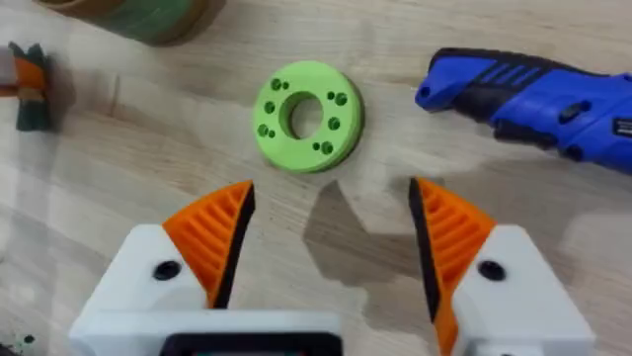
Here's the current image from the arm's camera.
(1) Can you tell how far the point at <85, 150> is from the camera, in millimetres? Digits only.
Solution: 389
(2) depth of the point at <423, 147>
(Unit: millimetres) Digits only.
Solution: 270
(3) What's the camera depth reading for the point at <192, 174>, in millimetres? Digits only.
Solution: 339
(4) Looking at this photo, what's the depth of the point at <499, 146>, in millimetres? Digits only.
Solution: 252
